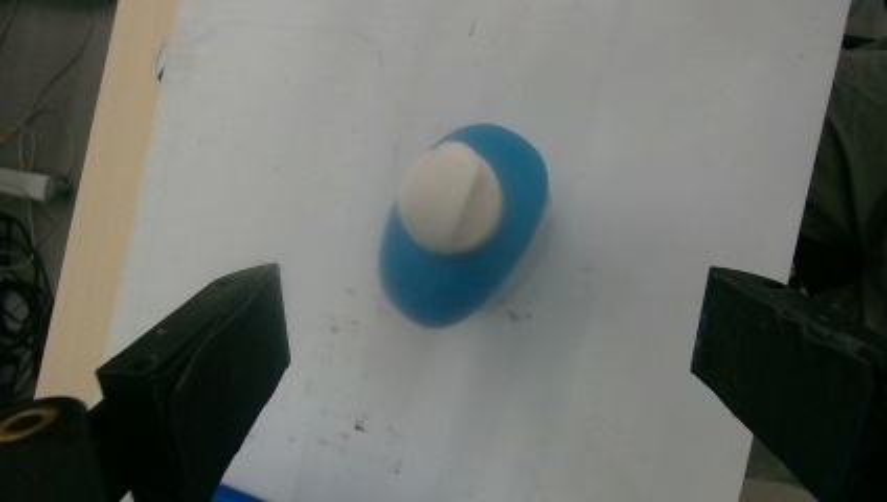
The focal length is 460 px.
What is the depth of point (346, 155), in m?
0.355
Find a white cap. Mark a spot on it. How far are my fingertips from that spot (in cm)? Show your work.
Where the fingertips would meet: pixel (482, 281), depth ≈ 11.4 cm
White cap: pixel (450, 191), depth ≈ 13.2 cm
Ahead = object depth − fingertip depth = 13.2 − 11.4 = 1.8 cm
Right of the fingertips ≈ -0.8 cm
Down from the fingertips ≈ -2.5 cm
Total distance = √(ahead² + right² + down²) = √(1.8² + (-0.8)² + (-2.5)²) = 3.2 cm
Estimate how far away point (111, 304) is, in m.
0.405
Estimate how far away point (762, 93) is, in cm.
29.4
